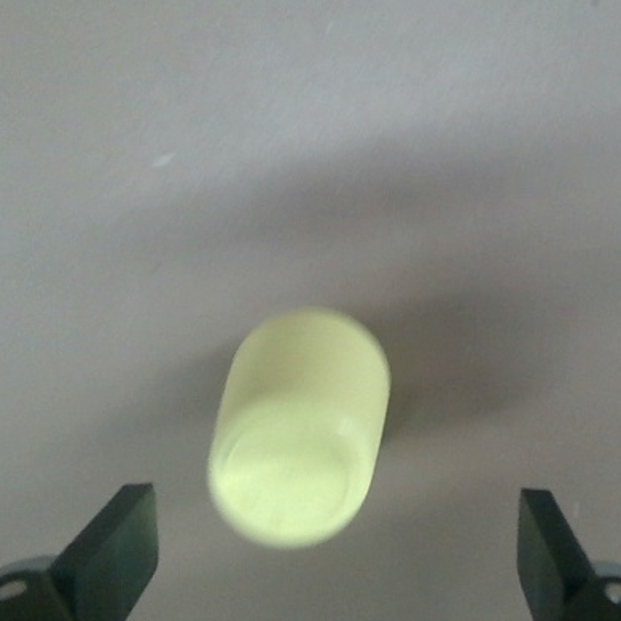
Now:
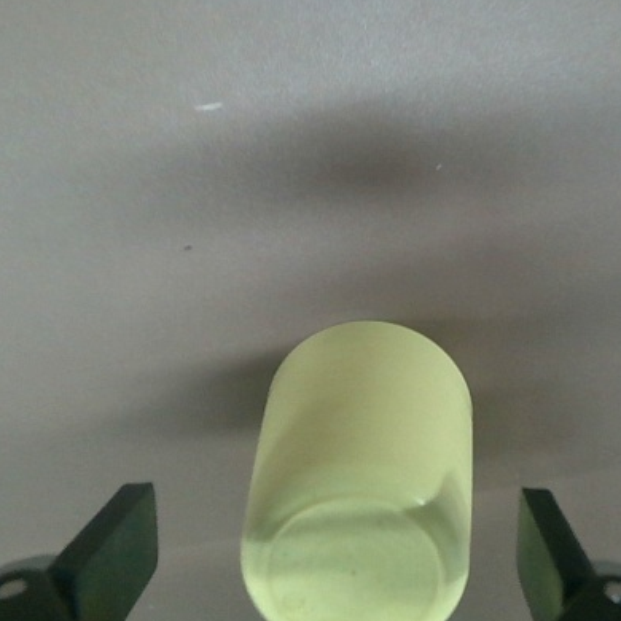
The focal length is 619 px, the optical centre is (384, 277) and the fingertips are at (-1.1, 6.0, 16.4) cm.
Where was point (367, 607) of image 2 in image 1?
[301, 499]
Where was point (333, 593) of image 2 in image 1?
[277, 492]
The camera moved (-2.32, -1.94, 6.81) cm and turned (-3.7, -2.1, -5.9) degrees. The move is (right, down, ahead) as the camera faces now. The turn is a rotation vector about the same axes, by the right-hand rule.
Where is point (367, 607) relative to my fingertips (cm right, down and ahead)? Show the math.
Same point in image 1: (301, 499)
Lens distortion: small
Corrected for the turn = (301, 499) rotated by (3.7, 2.1, 5.9) degrees = (306, 446)
Shift in y = 446 - 607 = -161 px
Pixels from centre = 446 - 277 = 169 px
Depth = (focal length * move down - pixels from centre * move ahead) / shift = (619 * (-1.94) - 169 * 6.81) / (-161) = (-1200.86 - 1150.89) / (-161) = -2351.75 / (-161) = 14.6 cm
Right of the camera = (x - centre x) * depth / focal length = (367 - 384) * 14.6 / 619 = -0.4 cm
Down from the camera = (y - centre y) * depth / focal length = (607 - 277) * 14.6 / 619 = 7.8 cm
Offset = (right, down, depth) - fingertips = (-0.4, 7.8, 14.6) - (-1.1, 6.0, 16.4) = (0.7, 1.8, -1.8) cm
Would the fingertips close on that exact spot? maybe
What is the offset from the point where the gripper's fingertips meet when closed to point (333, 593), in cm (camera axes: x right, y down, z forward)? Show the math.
Same point in image 1: (277, 492)
Lens distortion: small
Corrected for the turn = (277, 492) rotated by (3.7, 2.1, 5.9) degrees = (283, 436)
Shift in y = 436 - 593 = -157 px
Pixels from centre = 436 - 277 = 159 px
Depth = (focal length * move down - pixels from centre * move ahead) / shift = (619 * (-1.94) - 159 * 6.81) / (-157) = (-1200.86 - 1082.79) / (-157) = -2283.65 / (-157) = 14.5 cm
Right of the camera = (x - centre x) * depth / focal length = (333 - 384) * 14.5 / 619 = -1.2 cm
Down from the camera = (y - centre y) * depth / focal length = (593 - 277) * 14.5 / 619 = 7.4 cm
Offset = (right, down, depth) - fingertips = (-1.2, 7.4, 14.5) - (-1.1, 6.0, 16.4) = (-0.1, 1.4, -1.9) cm
Would the fingertips close on that exact spot? maybe
